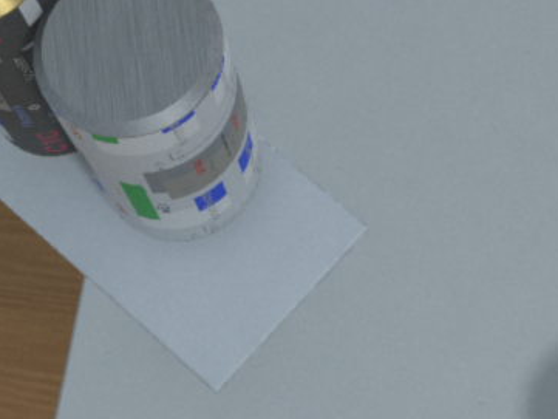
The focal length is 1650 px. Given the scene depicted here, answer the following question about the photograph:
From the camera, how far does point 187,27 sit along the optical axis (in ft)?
1.840

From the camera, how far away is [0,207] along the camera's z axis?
1.893m

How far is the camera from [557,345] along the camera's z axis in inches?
32.54

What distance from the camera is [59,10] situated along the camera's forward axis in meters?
0.568

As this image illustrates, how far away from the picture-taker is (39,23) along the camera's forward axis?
57.1 centimetres

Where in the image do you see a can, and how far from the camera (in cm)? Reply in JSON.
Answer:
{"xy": [150, 98], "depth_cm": 55.4}

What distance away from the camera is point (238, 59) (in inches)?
35.28

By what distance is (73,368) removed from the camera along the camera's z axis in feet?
2.787

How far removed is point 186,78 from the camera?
0.555m
